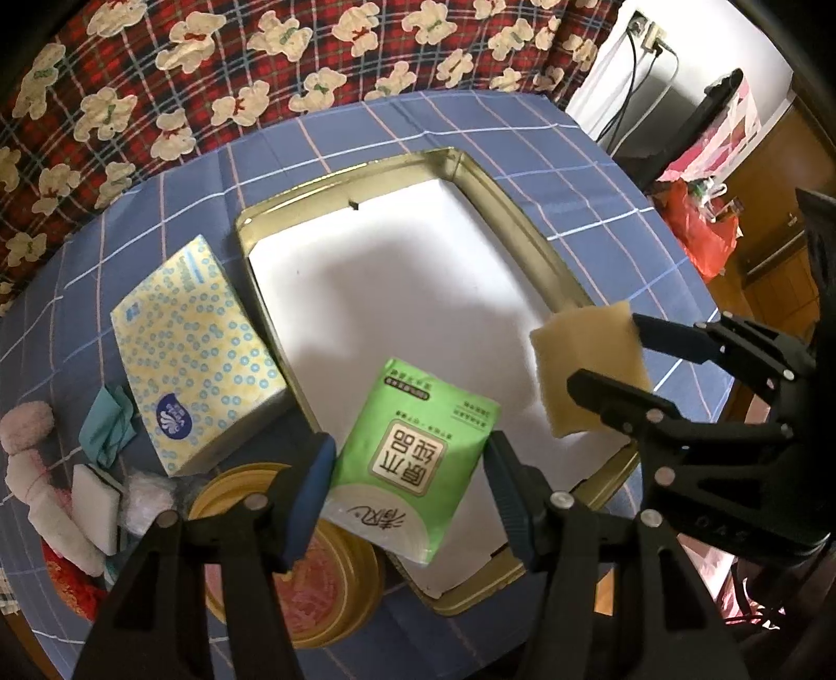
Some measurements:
Would a 8 cm slot accommodate the green tissue pack at <413, 447> widthwise? Write 1 for yes and 0 for no.
1
How far is the yellow dotted tissue box at <204, 378> from where the picture was taken?
It's 14.5 cm away.
depth from camera for the blue checked cloth at <588, 194>
Somewhere near 31.5 cm.
Distance of the green tissue pack at <413, 447> from the lens?
The green tissue pack at <413, 447> sits about 10.8 cm away.
Between the green tissue pack at <413, 447> and the yellow dotted tissue box at <204, 378>, how far is it?
Best guess: 11.9 cm.
